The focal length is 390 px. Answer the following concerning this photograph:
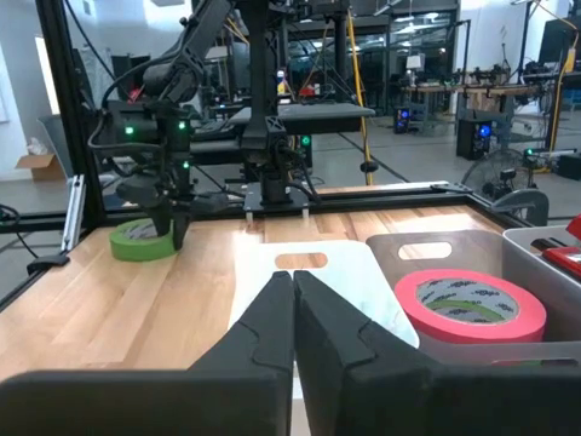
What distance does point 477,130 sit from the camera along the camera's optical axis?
13.081 feet

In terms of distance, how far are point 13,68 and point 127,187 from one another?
4.752 m

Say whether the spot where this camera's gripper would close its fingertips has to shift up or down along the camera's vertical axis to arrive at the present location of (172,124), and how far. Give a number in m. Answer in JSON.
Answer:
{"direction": "up", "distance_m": 0.154}

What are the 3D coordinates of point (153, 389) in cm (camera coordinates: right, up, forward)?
(-1.2, -1.5, 3.3)

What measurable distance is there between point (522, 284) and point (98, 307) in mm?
465

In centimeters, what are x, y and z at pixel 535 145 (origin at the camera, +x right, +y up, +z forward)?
(237.3, 70.0, 401.1)

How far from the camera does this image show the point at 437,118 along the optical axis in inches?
201.52

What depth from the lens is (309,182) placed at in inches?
30.91

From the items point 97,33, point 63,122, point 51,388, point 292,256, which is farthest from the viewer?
point 97,33

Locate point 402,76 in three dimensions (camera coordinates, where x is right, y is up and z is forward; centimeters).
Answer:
(138.5, 175.8, 503.0)

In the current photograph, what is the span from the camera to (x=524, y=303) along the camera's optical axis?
35.0 cm

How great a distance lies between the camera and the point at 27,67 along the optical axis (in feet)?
13.801

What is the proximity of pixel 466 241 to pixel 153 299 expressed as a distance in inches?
14.63

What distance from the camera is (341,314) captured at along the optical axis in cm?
7.8

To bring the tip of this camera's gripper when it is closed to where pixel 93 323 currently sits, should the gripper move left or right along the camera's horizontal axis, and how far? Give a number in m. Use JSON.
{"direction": "left", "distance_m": 0.228}

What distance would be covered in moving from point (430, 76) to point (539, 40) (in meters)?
1.399

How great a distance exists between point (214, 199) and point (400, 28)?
5.072 m

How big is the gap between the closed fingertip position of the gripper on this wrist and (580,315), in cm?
30.5

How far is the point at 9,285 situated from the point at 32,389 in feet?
2.125

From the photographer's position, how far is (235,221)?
2.464 feet

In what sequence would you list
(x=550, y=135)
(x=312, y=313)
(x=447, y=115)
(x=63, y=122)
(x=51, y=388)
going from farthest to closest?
(x=447, y=115)
(x=550, y=135)
(x=63, y=122)
(x=312, y=313)
(x=51, y=388)

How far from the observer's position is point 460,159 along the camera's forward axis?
4048mm

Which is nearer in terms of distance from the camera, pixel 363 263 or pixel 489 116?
pixel 363 263

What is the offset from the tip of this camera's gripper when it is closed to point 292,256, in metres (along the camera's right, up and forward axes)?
(0.000, -0.022, 0.320)

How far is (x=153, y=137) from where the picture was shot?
0.537 metres

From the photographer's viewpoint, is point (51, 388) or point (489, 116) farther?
point (489, 116)

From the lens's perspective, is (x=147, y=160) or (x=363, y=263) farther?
(x=147, y=160)
